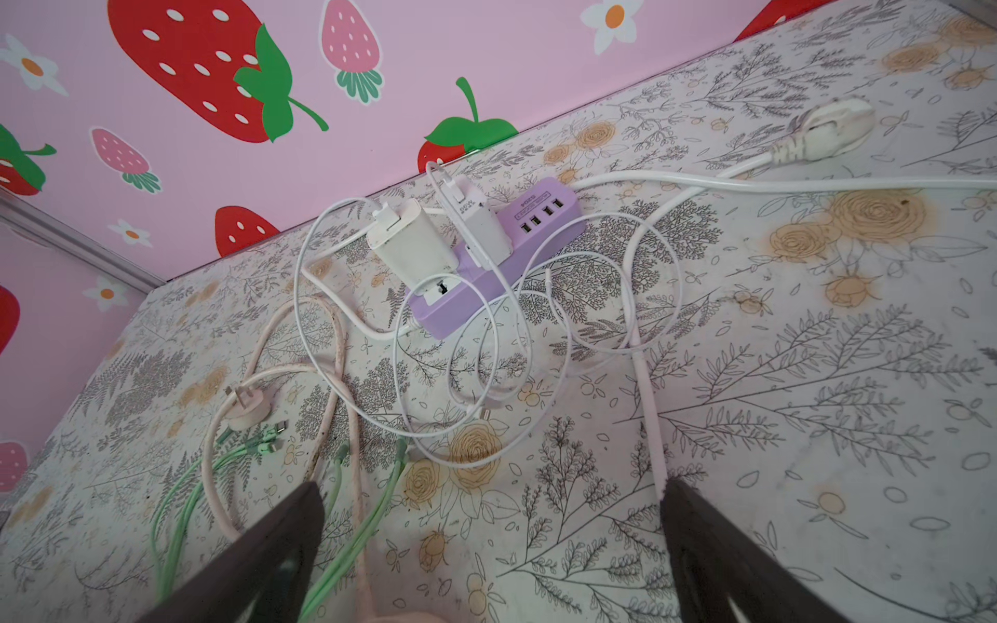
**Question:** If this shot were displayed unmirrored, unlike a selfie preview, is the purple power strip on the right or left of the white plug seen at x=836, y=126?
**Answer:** left

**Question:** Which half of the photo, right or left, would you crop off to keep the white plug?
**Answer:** left

